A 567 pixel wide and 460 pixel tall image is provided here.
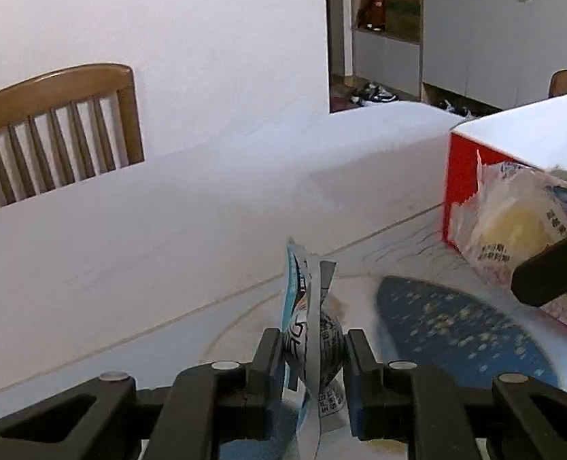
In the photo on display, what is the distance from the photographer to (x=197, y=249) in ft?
1.47

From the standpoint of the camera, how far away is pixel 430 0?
242.4 centimetres

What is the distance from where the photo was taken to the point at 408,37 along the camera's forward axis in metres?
2.71

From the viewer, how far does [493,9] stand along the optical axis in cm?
210.9

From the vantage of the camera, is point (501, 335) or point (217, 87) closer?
point (501, 335)

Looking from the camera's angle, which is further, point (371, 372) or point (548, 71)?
point (548, 71)

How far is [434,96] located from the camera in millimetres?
2729

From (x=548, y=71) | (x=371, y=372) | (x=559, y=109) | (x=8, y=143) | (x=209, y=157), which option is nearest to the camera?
(x=371, y=372)

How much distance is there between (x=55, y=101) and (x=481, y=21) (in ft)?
6.56

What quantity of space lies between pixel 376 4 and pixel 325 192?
2.71m

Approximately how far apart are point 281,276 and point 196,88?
963 mm

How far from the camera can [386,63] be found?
2911 mm

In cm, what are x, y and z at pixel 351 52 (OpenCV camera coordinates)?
(42.3, -113.2, 313.8)

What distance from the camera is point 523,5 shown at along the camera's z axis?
1.96 metres

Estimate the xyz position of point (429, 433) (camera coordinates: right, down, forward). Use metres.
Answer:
(0.022, 0.032, 0.074)

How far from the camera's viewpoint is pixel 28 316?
379mm

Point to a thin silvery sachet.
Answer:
[310, 345]

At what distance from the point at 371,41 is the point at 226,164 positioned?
265.3cm
